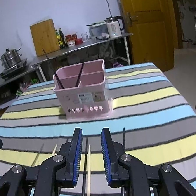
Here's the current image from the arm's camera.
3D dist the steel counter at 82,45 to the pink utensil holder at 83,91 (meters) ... 1.238
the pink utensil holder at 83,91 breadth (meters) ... 0.143
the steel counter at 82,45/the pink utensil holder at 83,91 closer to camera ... pink utensil holder
